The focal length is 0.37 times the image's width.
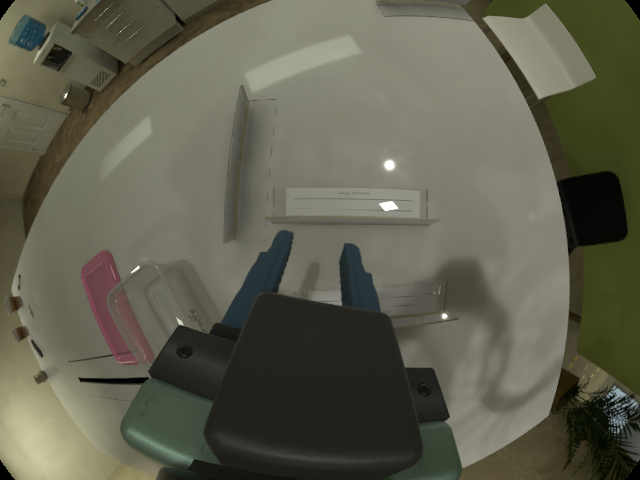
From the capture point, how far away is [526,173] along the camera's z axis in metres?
0.267

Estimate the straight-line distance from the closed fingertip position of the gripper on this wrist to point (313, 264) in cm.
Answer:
14.1

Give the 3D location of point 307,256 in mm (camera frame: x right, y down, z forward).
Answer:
(-16, 22, 307)

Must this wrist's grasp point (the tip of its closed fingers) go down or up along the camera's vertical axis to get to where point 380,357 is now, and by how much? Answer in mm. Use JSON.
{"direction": "down", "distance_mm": 16}

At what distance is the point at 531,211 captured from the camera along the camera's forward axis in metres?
0.273

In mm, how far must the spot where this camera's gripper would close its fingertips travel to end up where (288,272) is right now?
153

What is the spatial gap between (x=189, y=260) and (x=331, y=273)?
21.7cm

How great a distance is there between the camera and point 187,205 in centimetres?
31.2

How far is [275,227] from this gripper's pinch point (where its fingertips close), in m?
0.150

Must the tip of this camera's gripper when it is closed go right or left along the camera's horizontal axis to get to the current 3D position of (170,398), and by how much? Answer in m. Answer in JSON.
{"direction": "left", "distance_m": 0.031}

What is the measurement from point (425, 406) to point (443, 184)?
29.9 cm

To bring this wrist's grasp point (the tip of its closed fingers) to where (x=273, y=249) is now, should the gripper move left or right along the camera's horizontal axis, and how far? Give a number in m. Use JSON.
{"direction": "left", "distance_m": 0.025}

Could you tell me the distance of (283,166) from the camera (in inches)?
11.68

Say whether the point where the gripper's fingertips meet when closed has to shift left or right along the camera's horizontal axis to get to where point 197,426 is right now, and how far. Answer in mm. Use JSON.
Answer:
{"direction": "left", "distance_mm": 23}

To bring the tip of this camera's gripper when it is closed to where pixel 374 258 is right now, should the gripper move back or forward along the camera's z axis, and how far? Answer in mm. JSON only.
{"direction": "forward", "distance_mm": 132}

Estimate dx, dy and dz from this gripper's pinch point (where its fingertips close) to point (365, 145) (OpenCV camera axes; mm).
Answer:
(62, -129, 117)

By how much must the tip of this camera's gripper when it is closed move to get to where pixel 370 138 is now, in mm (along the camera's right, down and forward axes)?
(69, -139, 116)

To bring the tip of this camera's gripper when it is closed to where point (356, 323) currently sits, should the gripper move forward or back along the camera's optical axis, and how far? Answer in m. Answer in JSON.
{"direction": "back", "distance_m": 0.123}

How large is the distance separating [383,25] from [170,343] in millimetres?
456

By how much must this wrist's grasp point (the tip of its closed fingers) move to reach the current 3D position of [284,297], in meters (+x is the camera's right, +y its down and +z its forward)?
(-0.005, 0.007, -0.120)
